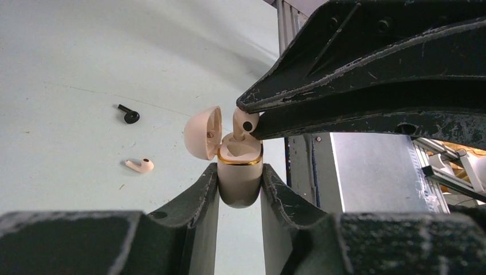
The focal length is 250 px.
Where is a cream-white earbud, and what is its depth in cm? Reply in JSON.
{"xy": [145, 166], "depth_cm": 29.0}
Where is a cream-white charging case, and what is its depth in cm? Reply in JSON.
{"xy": [238, 153], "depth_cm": 12.1}
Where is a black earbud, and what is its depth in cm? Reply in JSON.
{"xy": [132, 117], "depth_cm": 31.3}
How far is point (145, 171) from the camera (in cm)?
29.4
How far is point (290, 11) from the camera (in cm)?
69.6
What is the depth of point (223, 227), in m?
0.320
